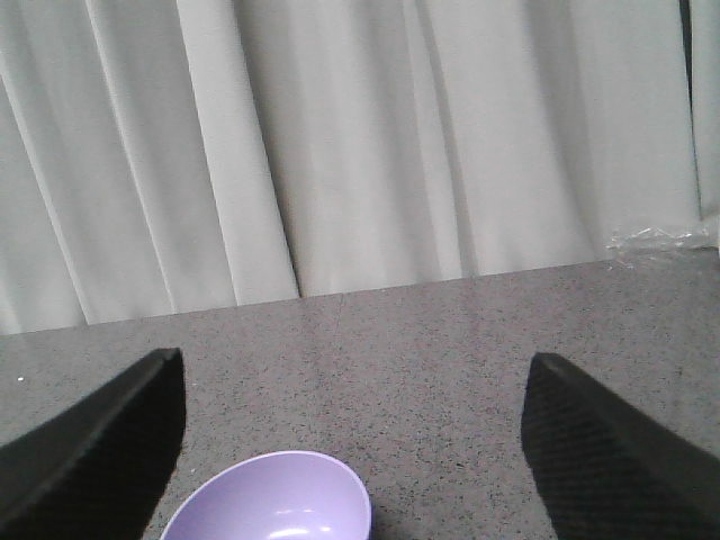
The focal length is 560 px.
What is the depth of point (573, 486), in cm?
10.0
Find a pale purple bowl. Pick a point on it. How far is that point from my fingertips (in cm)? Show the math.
Where the fingertips would meet: pixel (359, 394), depth ≈ 12.0 cm
Pale purple bowl: pixel (294, 494), depth ≈ 40.1 cm
Forward = object depth - fingertip depth = 40.1 - 12.0 = 28.1 cm
Right of the fingertips ≈ -4.6 cm
Down from the fingertips ≈ 14.0 cm
Total distance = sqrt(forward^2 + right^2 + down^2) = sqrt(28.1^2 + (-4.6)^2 + 14.0^2) = 31.7 cm
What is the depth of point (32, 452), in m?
0.076
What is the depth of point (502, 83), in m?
0.696
